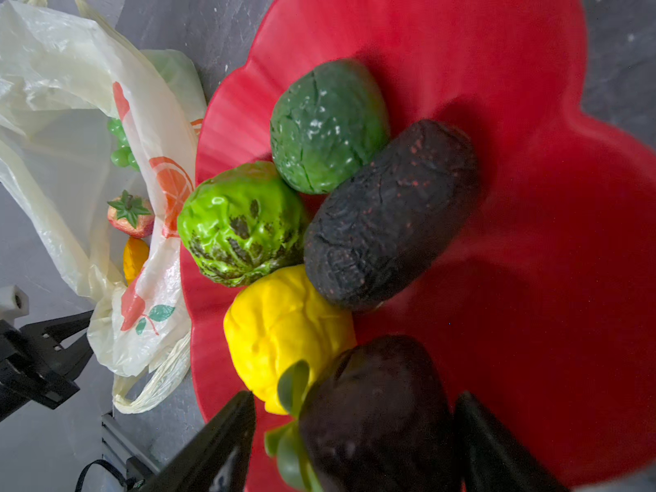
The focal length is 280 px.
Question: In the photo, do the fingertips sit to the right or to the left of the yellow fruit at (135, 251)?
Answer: Right

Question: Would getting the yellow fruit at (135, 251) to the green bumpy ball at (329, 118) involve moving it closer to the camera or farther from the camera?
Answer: Closer

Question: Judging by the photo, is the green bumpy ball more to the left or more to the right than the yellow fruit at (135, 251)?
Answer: Right

